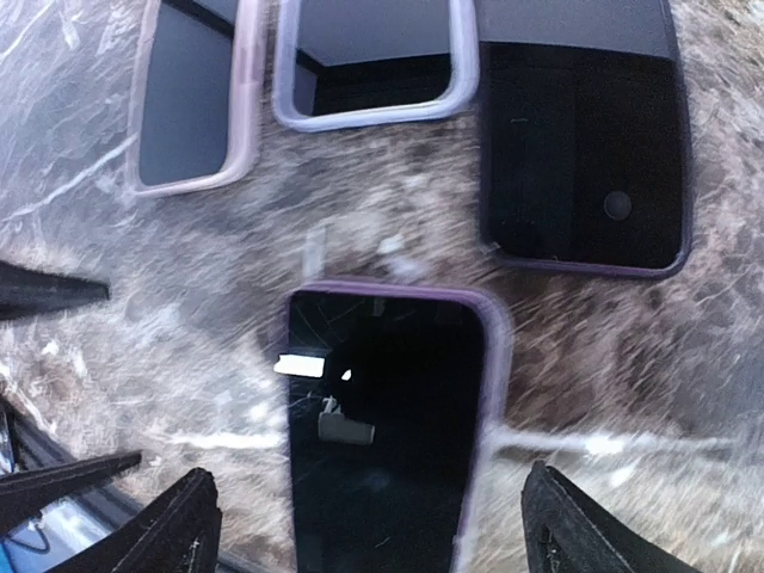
Measured from the fingertips in the gripper frame, the phone case at (247, 65) lies 0.054 meters left, 0.108 meters up and 0.119 meters forward.
